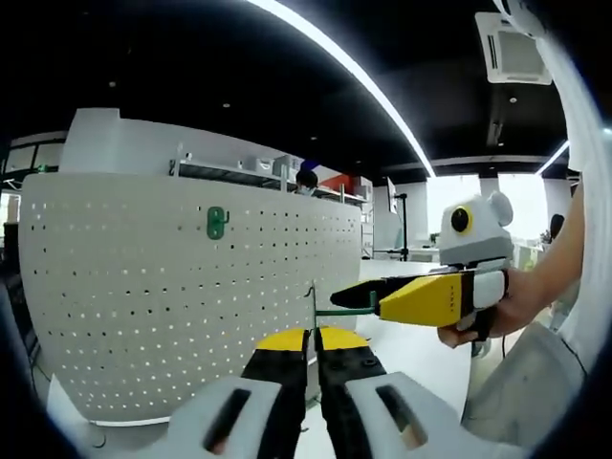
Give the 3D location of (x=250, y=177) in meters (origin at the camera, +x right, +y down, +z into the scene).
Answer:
(-0.782, -0.758, 2.574)

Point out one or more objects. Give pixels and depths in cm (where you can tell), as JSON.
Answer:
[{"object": "green hook assembly", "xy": [344, 311]}, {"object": "curved white pegboard", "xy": [143, 306], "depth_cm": 17.6}]

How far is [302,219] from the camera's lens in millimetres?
380

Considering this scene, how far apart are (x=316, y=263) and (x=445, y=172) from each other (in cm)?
564.9

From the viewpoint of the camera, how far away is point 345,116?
8.767 feet

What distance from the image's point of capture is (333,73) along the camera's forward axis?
5.850 feet

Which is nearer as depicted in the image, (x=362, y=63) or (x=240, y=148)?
(x=362, y=63)

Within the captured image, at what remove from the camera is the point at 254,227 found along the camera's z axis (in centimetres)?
30.3

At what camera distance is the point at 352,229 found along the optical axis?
0.517m

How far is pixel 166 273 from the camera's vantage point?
0.203 metres

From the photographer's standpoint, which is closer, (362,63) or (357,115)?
(362,63)

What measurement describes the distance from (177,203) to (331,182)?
433.4 cm

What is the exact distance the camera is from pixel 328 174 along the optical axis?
4.433 metres

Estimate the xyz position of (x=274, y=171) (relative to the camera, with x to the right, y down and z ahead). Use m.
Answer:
(-0.482, -0.900, 2.813)

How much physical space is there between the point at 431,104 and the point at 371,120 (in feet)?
3.423

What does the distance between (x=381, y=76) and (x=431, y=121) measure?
55.92 inches

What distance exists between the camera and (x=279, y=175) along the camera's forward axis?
110.40 inches

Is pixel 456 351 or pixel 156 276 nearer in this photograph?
pixel 156 276
